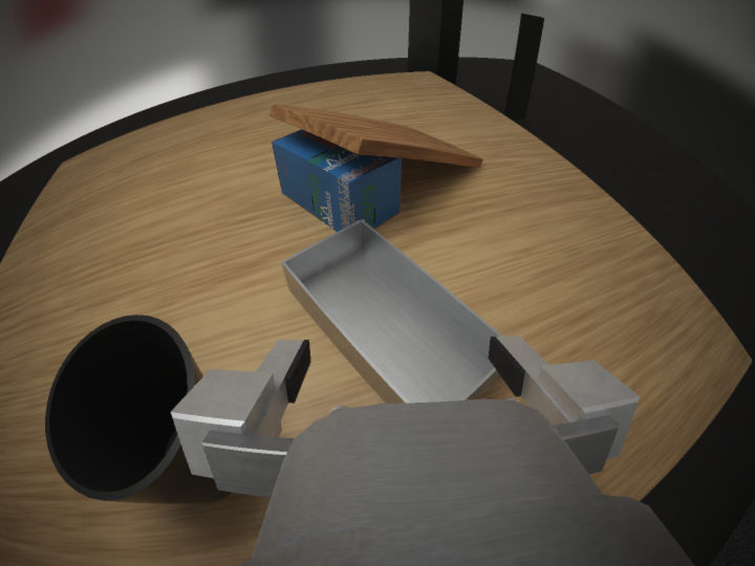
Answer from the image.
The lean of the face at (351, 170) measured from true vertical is 90 degrees.
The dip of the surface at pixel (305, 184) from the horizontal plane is 90 degrees.
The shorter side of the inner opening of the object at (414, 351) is 6.3 centimeters.
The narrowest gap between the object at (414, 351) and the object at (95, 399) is 7.5 centimeters.
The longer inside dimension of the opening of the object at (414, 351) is 13.6 centimeters.
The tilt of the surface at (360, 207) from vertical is 0 degrees.
